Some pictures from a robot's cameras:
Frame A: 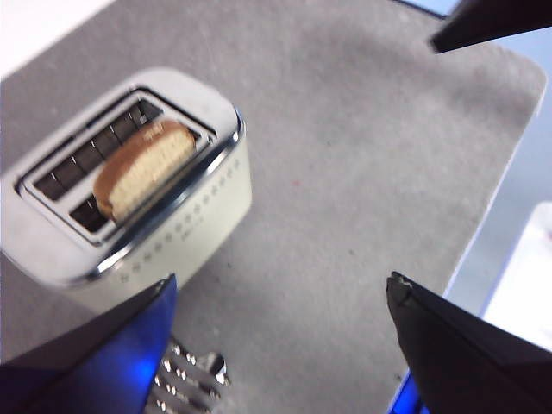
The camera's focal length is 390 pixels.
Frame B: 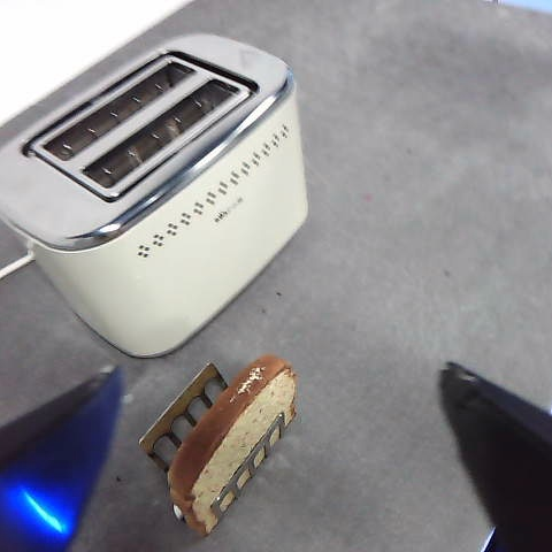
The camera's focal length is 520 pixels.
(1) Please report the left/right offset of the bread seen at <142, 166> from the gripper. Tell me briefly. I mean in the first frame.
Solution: Approximately 11.8 cm to the left.
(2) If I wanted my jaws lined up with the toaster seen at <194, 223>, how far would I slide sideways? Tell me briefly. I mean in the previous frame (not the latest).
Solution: Should be 9.3 cm to the left.
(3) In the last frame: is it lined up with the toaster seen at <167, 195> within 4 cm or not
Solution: Nope.
